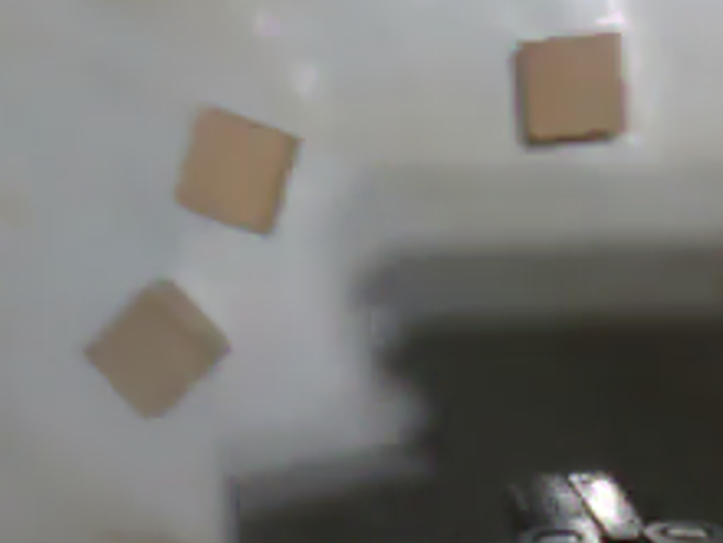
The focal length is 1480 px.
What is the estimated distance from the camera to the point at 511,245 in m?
0.28

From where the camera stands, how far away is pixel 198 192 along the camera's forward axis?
28.9 centimetres

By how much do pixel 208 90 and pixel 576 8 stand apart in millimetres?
72

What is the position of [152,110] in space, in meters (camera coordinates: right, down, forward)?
(-0.041, -0.032, 0.288)

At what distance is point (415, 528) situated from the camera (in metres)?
0.29

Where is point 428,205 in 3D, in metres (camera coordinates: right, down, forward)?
(0.013, -0.013, 0.285)

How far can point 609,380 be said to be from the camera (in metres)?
0.28

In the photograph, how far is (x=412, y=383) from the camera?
28.8 cm

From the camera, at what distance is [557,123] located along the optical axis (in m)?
0.28

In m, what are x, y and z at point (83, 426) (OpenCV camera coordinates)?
(-0.055, 0.031, 0.296)

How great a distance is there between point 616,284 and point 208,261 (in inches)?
3.09

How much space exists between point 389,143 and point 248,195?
0.03m

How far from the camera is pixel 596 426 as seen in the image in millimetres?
285

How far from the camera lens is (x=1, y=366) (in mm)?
296

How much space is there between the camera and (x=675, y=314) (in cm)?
28.2

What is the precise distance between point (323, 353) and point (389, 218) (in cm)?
2.9

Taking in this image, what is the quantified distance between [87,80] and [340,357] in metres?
0.07

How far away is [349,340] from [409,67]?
0.05 metres
